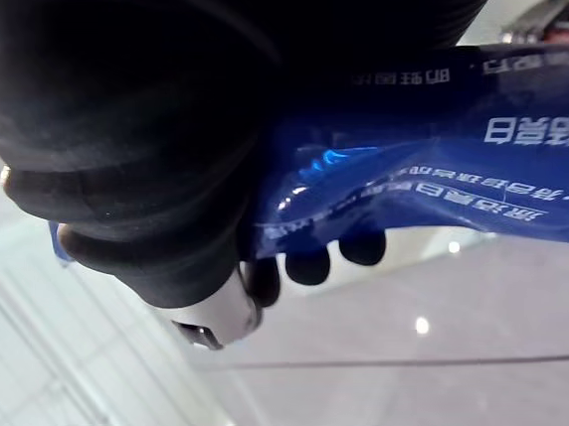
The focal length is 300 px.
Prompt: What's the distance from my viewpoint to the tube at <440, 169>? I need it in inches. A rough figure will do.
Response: Approximately 3 inches.

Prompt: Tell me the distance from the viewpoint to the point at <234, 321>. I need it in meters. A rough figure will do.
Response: Approximately 0.10 meters.

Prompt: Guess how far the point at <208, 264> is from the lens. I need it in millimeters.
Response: Approximately 78 millimeters.

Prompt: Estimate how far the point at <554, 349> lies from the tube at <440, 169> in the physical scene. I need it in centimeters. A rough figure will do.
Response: Approximately 56 centimeters.

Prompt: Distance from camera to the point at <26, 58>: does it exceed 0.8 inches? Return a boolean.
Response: True

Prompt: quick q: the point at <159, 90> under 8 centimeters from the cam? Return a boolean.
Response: True

